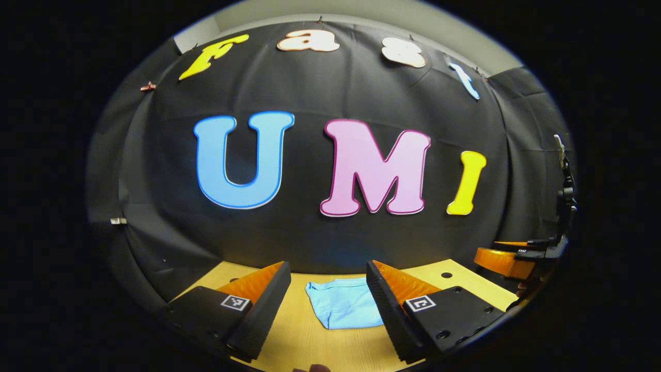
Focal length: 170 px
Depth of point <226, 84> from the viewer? 13.3 inches.
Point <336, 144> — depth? 16.9 inches.
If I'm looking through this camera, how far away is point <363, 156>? 17.5 inches.
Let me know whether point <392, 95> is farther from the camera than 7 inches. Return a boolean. True
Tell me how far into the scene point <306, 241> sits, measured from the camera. 19.6 inches.
